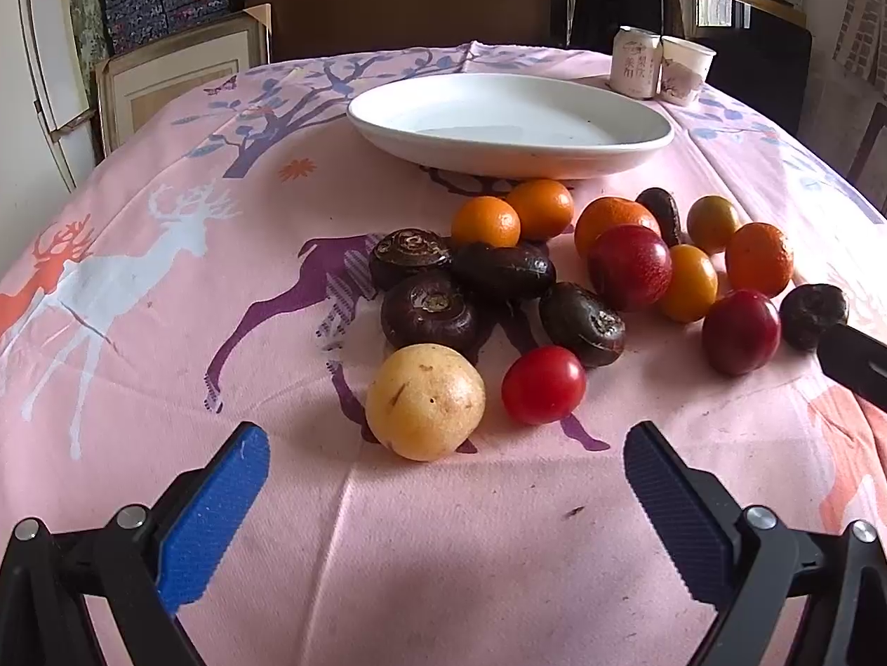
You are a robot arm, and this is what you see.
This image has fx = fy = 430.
(1) Edge to edge, how wide is the pale yellow round fruit located at x=424, y=403? Use a full sentence.
Solution: Measured across, the pale yellow round fruit located at x=424, y=403 comes to 4.2 centimetres.
(2) Camera-to-dark brown fruit located at x=577, y=321 range? Use a full sentence.
Solution: The distance from the camera to the dark brown fruit located at x=577, y=321 is 16.7 centimetres.
(3) What is the depth value of the orange located at x=760, y=258? Use a full sentence.
Solution: The estimated depth of the orange located at x=760, y=258 from the camera is 19.1 centimetres.
(4) Which is the closer of the two, the pale yellow round fruit located at x=424, y=403 or the white plate? Use a full sentence.
Solution: Between the pale yellow round fruit located at x=424, y=403 and the white plate, the one more in the foreground is the pale yellow round fruit.
